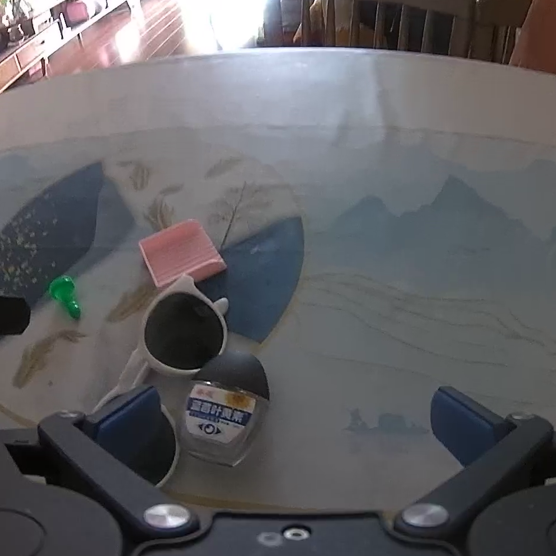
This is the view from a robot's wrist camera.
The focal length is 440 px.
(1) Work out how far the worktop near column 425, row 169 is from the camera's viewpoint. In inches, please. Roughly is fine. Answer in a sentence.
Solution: The range from the camera to the worktop near column 425, row 169 is 12 in.
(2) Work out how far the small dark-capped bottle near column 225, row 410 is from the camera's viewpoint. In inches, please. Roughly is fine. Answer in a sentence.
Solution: The range from the camera to the small dark-capped bottle near column 225, row 410 is 7 in.
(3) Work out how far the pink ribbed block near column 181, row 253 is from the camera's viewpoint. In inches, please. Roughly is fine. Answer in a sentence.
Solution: The range from the camera to the pink ribbed block near column 181, row 253 is 10 in.
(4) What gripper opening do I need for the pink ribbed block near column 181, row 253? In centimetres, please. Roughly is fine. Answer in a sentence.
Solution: The real width of the pink ribbed block near column 181, row 253 is roughly 4 cm.
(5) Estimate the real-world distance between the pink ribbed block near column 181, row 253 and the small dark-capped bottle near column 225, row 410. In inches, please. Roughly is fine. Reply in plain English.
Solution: Straight-line distance, the pink ribbed block near column 181, row 253 to the small dark-capped bottle near column 225, row 410: 4 in.
